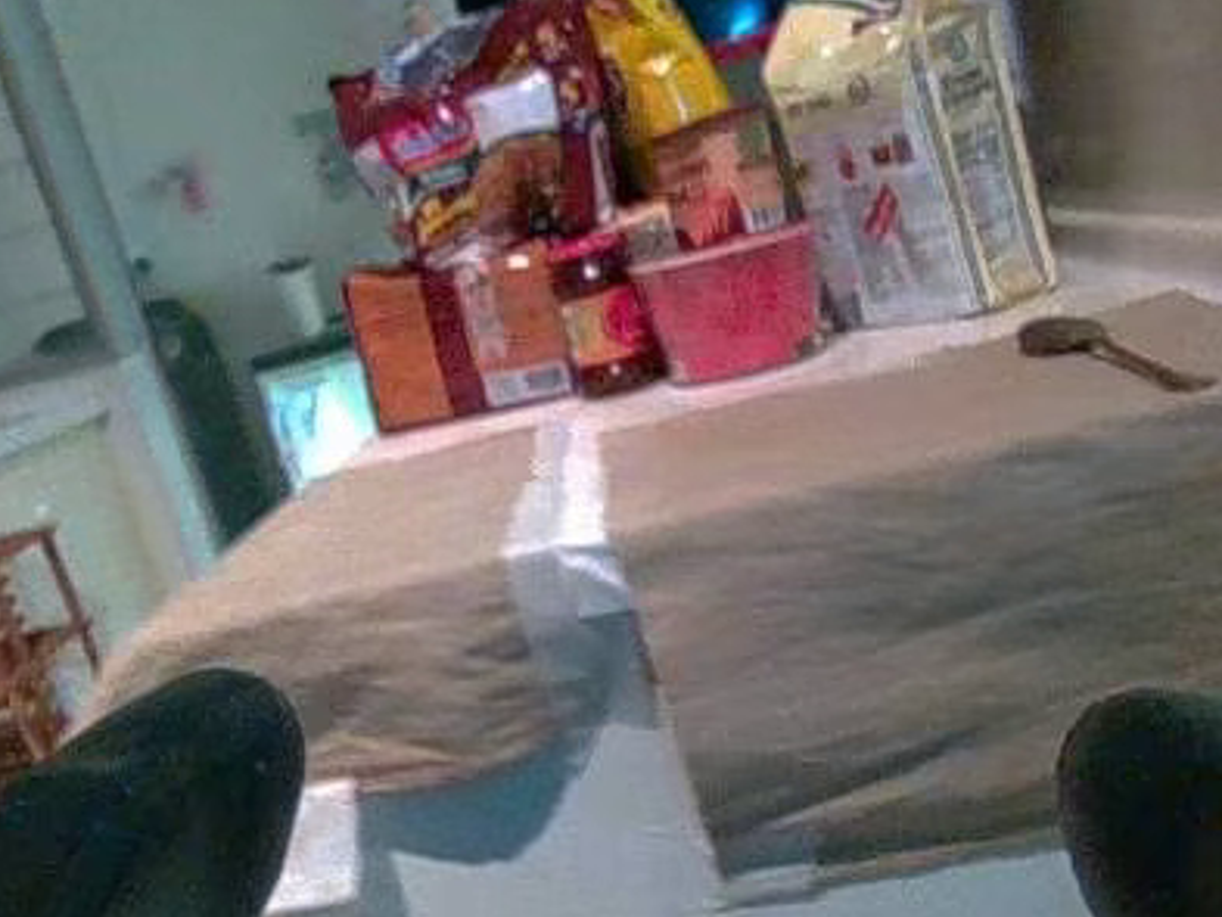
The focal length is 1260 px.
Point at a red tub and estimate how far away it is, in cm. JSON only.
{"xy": [735, 306], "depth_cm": 79.1}
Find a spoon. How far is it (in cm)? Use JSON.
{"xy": [1099, 349], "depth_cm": 60.5}
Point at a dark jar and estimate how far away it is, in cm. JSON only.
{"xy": [586, 306], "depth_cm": 86.0}
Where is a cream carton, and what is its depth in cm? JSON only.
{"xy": [921, 119], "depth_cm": 76.2}
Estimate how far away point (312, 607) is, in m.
0.53
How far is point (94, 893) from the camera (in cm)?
6.8
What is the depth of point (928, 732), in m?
0.54
